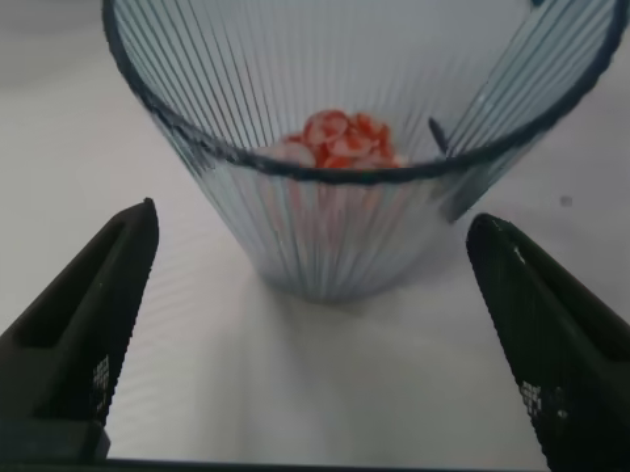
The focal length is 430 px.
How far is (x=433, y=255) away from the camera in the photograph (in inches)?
6.72

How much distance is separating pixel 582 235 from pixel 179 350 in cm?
16.2

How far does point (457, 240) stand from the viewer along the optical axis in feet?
0.57

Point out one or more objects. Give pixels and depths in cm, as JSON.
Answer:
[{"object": "cup", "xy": [357, 171], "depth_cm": 5.8}]

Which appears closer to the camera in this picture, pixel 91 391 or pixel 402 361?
pixel 91 391

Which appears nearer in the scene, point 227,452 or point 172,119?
point 172,119

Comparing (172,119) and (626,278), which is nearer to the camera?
(172,119)

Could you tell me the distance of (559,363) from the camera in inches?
3.41

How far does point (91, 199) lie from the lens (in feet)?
0.57

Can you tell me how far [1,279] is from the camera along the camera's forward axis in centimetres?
16.0

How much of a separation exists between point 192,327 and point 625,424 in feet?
0.42

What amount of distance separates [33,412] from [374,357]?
0.12 m

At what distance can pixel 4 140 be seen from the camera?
18.4cm

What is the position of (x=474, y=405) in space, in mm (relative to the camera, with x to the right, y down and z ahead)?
(55, 59, 151)

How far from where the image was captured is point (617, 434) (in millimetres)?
72

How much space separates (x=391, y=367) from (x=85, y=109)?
0.577 feet

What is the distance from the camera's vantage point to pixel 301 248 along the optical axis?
0.09m

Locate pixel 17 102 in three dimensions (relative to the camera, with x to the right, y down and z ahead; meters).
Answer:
(-0.143, -0.064, 0.192)
